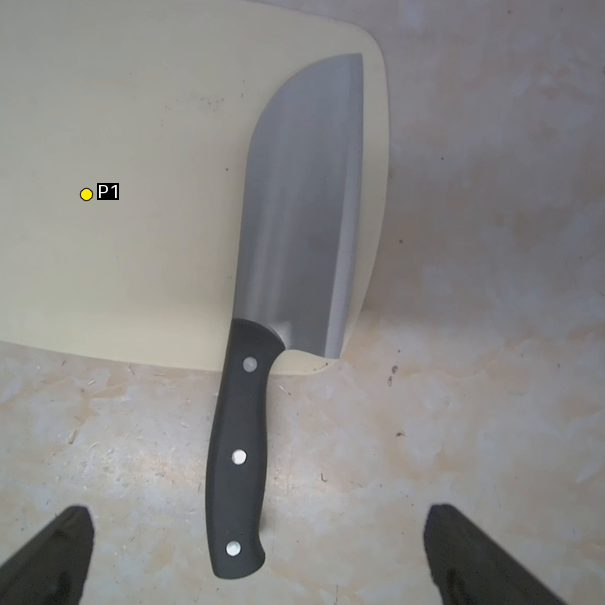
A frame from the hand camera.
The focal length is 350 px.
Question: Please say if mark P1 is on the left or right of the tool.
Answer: Left.

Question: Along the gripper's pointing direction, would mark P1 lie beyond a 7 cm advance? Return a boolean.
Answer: True

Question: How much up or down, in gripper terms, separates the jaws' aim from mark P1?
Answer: Up by 4.9 cm.

